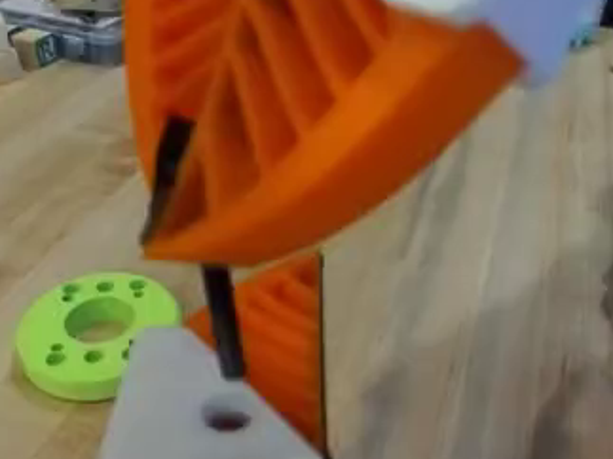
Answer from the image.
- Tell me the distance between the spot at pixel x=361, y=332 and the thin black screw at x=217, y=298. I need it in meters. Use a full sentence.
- The Euclidean distance from the spot at pixel x=361, y=332 to the thin black screw at x=217, y=298 measures 0.306 m.
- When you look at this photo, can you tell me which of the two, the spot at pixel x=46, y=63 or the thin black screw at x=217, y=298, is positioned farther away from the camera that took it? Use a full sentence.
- Out of the spot at pixel x=46, y=63 and the thin black screw at x=217, y=298, the one further from the camera is the spot at pixel x=46, y=63.
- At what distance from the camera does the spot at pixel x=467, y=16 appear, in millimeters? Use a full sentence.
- From where the picture was taken, the spot at pixel x=467, y=16 is about 90 mm away.
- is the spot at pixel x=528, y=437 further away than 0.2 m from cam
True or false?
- true
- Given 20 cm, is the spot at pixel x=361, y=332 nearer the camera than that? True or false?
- false
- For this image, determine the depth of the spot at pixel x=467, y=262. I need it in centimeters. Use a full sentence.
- The z-distance from the camera to the spot at pixel x=467, y=262 is 47.1 cm.
